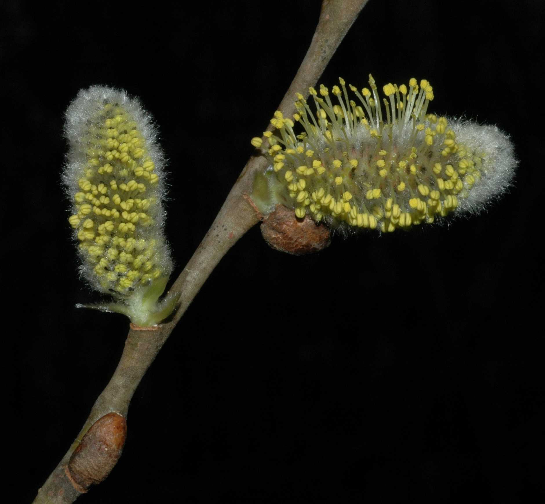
Does a 3 cm opening suffice to grasp the fuzzy white catkin seen at (379, 160) across its width?
yes
